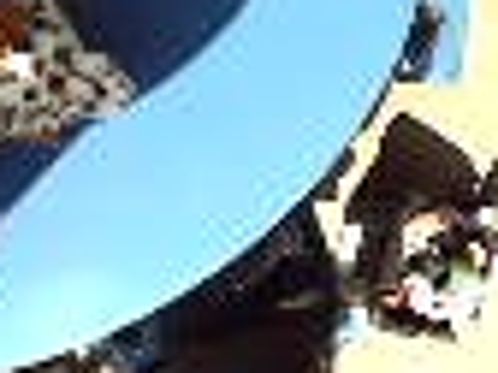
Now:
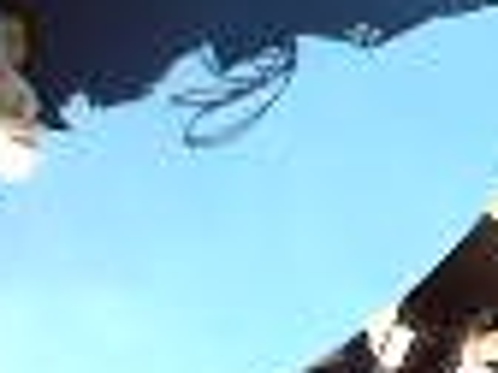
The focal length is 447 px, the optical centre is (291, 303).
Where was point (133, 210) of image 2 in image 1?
[157, 137]
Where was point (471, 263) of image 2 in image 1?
[402, 161]
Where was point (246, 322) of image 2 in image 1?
[233, 194]
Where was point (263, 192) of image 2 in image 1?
[228, 114]
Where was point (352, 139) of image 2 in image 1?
[274, 72]
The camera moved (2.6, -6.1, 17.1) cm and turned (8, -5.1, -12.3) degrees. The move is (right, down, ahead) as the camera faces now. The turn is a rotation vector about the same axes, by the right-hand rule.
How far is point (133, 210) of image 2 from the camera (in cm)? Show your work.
In image 1: (157, 137)
Lens distortion: too large to triangulate
Depth by eye ≈ 21.6 cm
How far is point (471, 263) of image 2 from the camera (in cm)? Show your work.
In image 1: (402, 161)
Lens distortion: too large to triangulate
Depth by eye ≈ 130.3 cm
